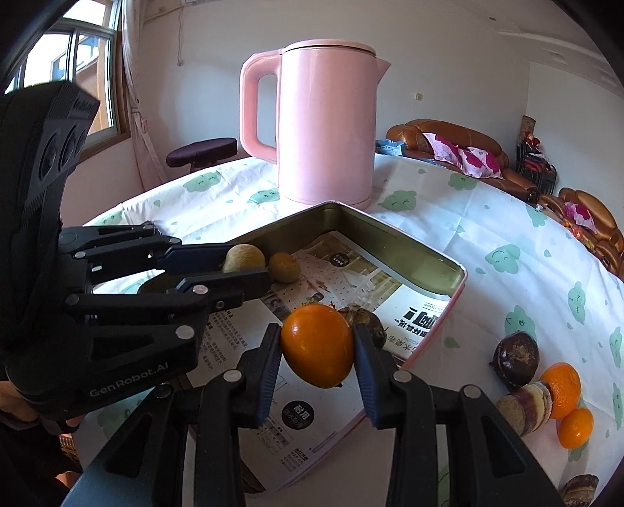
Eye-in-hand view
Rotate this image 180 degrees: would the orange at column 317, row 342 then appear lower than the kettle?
no
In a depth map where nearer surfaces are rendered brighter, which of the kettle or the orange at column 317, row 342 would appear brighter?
the orange
